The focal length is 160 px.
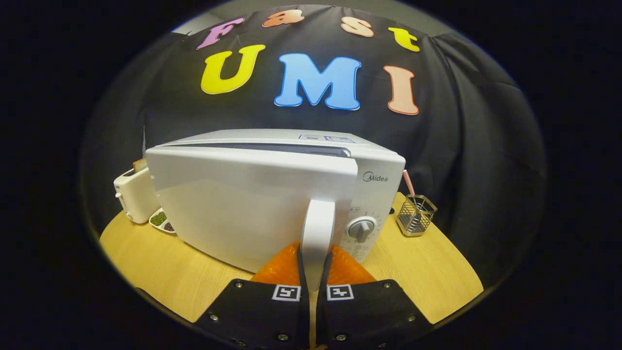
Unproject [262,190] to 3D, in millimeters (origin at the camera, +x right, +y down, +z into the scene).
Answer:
(-45, 9, 131)

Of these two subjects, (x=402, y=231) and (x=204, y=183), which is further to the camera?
(x=402, y=231)

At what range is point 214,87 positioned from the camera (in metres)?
0.482

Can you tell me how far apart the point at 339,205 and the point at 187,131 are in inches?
31.62

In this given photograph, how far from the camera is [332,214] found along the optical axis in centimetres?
12.0

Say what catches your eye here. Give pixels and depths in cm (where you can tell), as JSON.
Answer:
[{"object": "cream toaster", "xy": [135, 194]}, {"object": "wire mesh holder", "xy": [415, 215]}, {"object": "control dial", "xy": [362, 229], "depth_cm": 19.9}, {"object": "round wooden table", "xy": [427, 282]}, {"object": "white microwave", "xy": [379, 175], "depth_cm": 16.9}]

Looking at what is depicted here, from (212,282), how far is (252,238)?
0.161 m

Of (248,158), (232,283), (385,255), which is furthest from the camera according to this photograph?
(385,255)

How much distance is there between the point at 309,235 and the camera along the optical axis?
111 millimetres

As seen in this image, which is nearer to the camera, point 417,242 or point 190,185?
point 190,185

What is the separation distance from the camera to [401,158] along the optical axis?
0.543 ft

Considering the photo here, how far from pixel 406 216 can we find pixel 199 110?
3.075 ft

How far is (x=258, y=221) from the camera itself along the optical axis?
147mm

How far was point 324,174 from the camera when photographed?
120 mm

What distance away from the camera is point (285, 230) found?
0.483 ft

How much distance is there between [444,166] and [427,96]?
0.379 meters

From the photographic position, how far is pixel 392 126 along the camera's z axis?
57.0 cm

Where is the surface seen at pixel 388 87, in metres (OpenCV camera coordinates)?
(0.310, -0.452, 0.506)
